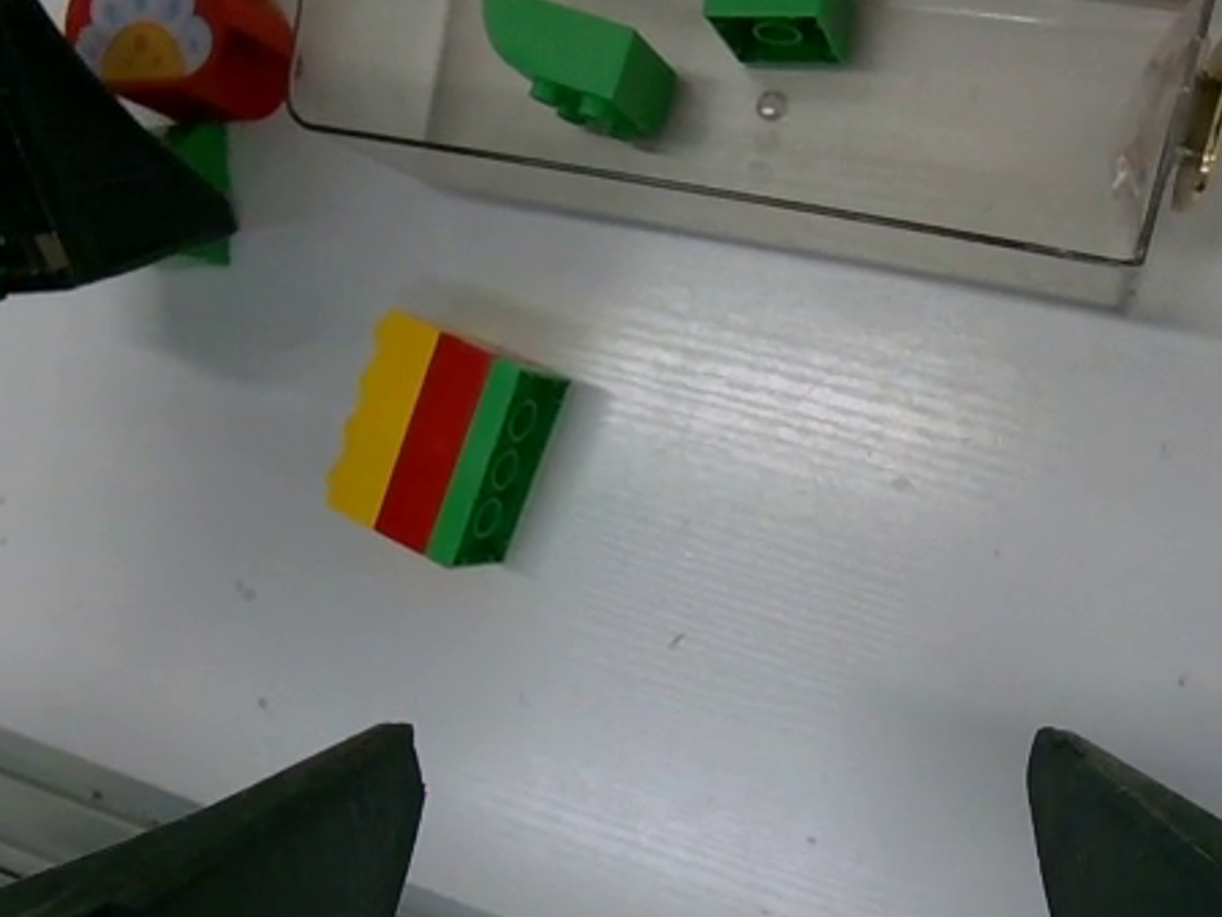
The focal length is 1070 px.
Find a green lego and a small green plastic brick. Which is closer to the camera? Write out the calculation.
Green lego: at (589, 66), depth ≈ 28.3 cm
Small green plastic brick: at (202, 142), depth ≈ 35.5 cm
Comparison: 28.3 < 35.5
Answer: green lego
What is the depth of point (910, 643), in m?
0.308
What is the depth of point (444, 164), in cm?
33.2
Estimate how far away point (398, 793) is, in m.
0.143
